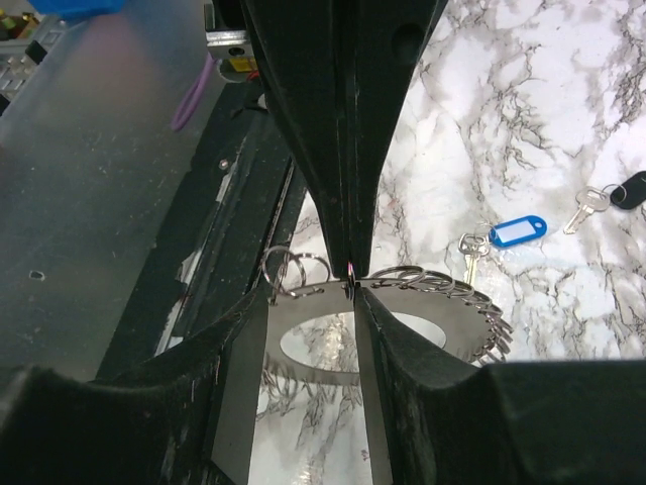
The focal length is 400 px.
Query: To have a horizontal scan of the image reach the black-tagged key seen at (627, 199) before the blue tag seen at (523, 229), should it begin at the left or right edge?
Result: right
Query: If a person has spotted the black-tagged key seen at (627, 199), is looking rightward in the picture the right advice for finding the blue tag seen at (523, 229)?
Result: no
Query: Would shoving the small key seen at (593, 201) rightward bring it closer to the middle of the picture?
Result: no
